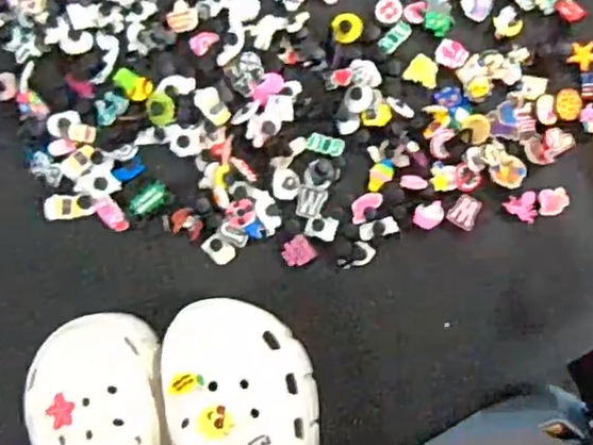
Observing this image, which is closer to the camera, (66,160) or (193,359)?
(193,359)

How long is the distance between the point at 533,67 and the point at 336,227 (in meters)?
0.219

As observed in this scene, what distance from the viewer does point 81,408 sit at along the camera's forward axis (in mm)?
465

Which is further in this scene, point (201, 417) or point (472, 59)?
point (472, 59)

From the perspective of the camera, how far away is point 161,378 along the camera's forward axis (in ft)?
1.583

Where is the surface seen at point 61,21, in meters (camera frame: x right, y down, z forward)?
(-0.195, -0.165, 0.583)

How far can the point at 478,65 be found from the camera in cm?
55.0

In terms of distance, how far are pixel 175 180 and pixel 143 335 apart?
5.34 inches

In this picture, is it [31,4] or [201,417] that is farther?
[31,4]

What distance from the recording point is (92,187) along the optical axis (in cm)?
56.2

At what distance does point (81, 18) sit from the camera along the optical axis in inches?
22.99

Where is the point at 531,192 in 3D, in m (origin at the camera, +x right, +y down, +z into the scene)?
(0.204, -0.025, 0.533)

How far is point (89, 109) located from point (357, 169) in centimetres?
23.3

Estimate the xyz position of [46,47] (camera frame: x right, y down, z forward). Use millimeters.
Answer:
(-207, -143, 581)

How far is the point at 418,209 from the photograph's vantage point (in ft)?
1.771

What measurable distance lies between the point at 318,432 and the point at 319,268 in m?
0.137

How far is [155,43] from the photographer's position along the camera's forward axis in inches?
22.78

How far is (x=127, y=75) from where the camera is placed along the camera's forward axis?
579 mm

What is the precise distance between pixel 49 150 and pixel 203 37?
161mm

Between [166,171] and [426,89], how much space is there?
0.766 ft

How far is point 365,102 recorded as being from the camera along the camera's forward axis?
554mm
